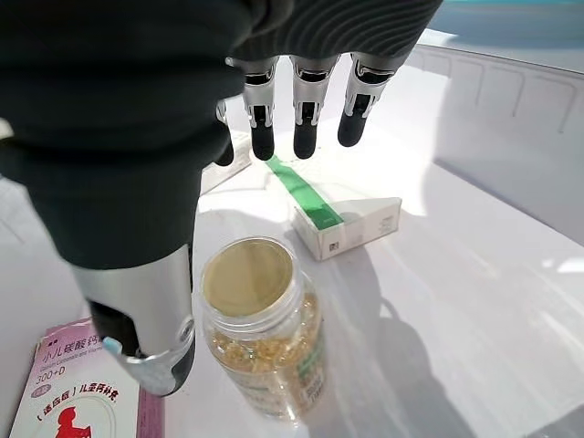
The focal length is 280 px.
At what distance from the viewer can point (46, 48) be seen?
0.039 meters

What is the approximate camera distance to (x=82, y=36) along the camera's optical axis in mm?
39

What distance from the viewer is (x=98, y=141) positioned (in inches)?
1.85

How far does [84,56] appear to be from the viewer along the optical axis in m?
0.040

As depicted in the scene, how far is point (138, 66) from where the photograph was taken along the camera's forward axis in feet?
0.141

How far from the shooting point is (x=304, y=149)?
0.163m

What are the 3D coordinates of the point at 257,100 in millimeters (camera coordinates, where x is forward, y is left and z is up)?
(131, 14, 57)

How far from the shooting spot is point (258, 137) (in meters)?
0.146

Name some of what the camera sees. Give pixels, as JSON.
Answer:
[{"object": "bottle", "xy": [260, 329]}, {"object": "white-and-green box", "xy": [342, 220]}]

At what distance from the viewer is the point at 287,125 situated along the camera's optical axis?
411 mm

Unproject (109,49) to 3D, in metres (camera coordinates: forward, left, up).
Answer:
(0.041, 0.026, 0.025)

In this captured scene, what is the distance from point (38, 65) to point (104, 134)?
1.2cm

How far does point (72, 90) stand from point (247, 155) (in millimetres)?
304
